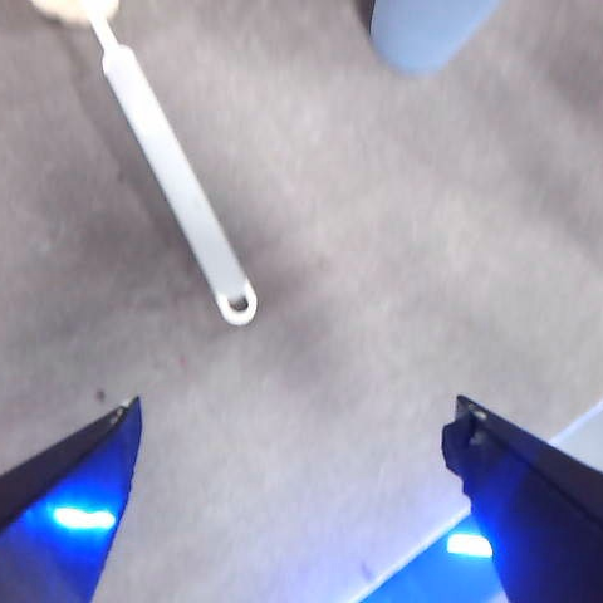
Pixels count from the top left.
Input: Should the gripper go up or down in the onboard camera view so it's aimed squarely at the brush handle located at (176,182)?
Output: up
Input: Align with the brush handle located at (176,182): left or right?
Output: left
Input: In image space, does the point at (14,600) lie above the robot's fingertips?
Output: no
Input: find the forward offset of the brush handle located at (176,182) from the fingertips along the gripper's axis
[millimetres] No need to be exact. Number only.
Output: 207
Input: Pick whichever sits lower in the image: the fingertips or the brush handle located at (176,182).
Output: the fingertips
